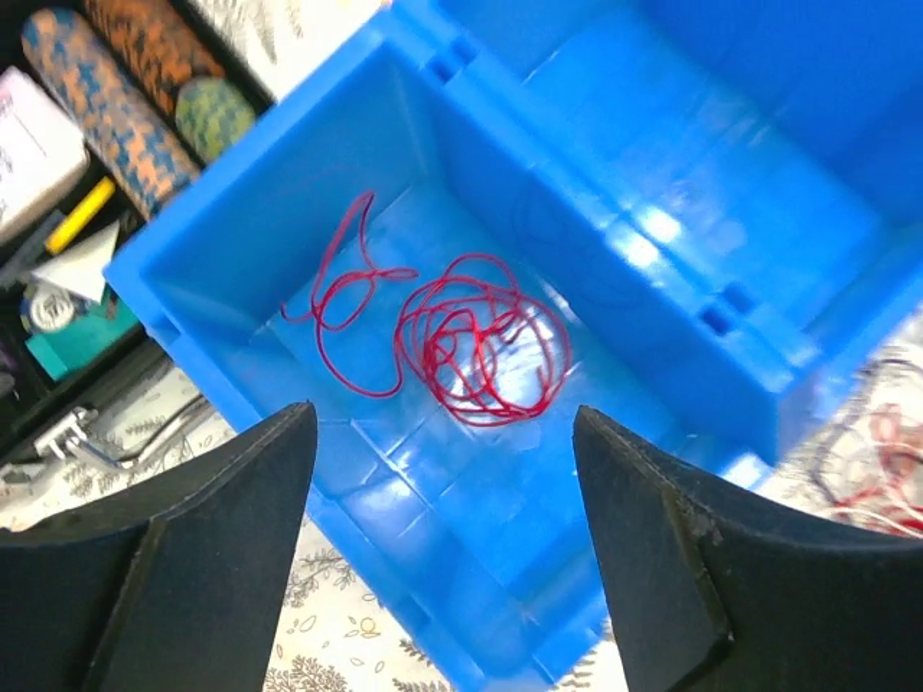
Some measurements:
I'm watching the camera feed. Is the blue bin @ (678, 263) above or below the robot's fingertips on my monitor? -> above
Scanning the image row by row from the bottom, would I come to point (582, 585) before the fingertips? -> yes
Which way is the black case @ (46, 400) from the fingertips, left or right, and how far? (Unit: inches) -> 8.0 in left
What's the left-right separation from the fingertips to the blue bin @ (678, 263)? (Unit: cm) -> 7.9 cm right
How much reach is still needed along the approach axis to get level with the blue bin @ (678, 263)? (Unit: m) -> 0.065 m
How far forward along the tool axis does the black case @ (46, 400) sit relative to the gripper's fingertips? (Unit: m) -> 0.079 m
